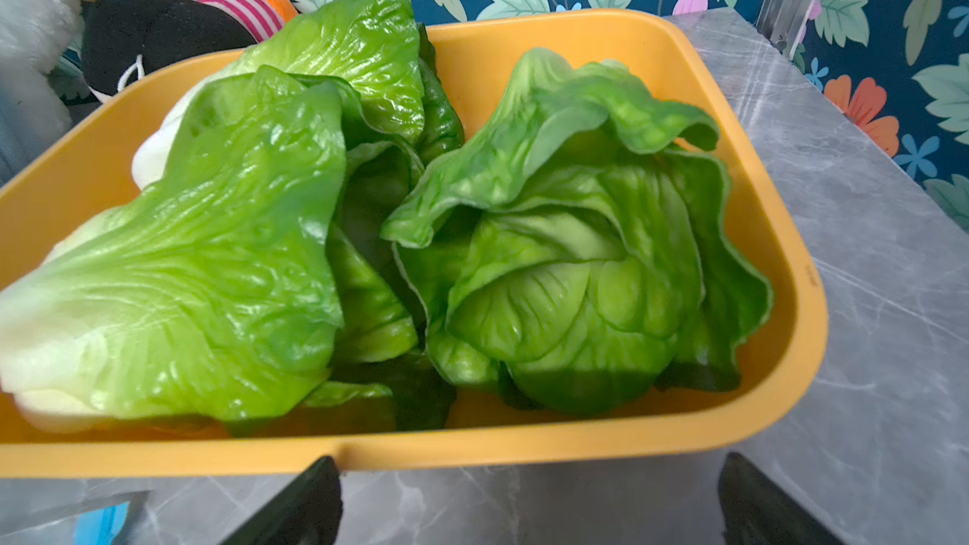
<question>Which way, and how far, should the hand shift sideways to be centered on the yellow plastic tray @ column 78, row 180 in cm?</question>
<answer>Measured left/right from the fingertips, the yellow plastic tray sits 23.8 cm to the left.</answer>
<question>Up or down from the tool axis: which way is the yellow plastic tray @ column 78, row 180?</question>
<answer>In the end effector's frame, the vertical direction toward the yellow plastic tray @ column 78, row 180 is up.</answer>
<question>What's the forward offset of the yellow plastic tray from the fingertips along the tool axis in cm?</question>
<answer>The yellow plastic tray lies ahead of the gripper tips, along the gripper axis, by 13.4 cm.</answer>
